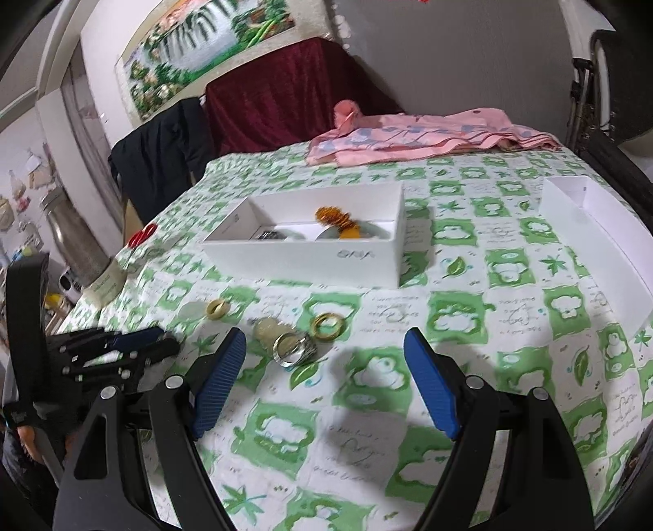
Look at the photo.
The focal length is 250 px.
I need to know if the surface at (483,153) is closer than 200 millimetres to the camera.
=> no
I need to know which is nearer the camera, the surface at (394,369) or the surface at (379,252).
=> the surface at (394,369)
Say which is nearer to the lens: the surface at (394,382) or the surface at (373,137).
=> the surface at (394,382)
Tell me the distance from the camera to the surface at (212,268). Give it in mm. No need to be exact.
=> 274 millimetres
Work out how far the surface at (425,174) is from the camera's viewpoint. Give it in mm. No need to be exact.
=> 316 millimetres
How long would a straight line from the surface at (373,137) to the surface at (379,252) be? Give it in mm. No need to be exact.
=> 386 millimetres
